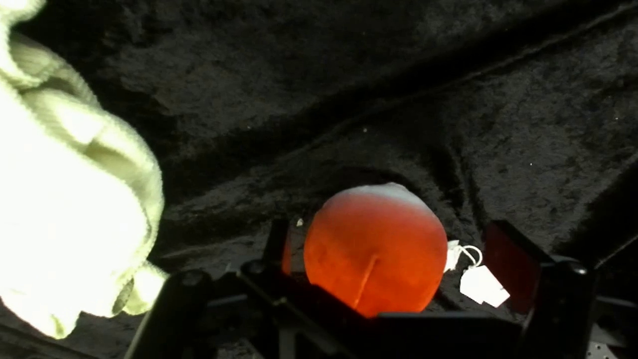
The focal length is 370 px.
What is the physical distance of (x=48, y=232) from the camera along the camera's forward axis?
164 millimetres

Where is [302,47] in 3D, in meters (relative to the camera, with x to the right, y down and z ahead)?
(-0.009, -0.064, 0.172)

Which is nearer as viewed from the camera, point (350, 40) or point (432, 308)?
point (350, 40)

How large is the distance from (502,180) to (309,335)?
181mm

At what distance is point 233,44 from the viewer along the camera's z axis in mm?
171

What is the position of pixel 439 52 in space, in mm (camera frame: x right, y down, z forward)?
(57, -62, 176)

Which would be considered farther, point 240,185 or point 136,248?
point 240,185

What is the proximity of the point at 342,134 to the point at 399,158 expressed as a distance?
3.6 centimetres

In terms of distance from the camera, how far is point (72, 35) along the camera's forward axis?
6.52 inches

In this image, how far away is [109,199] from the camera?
0.159m

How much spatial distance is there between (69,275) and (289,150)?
12.3cm

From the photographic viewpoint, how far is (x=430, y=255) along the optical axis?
0.178 m

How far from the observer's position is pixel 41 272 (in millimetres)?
177

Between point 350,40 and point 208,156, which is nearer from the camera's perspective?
point 350,40

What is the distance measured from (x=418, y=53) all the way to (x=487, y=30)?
33 mm

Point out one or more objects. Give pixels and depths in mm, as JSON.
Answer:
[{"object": "white cloth", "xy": [70, 214], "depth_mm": 160}, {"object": "white tag", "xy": [484, 285], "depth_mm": 276}]

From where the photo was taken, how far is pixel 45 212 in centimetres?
15.9

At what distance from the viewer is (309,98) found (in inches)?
7.31
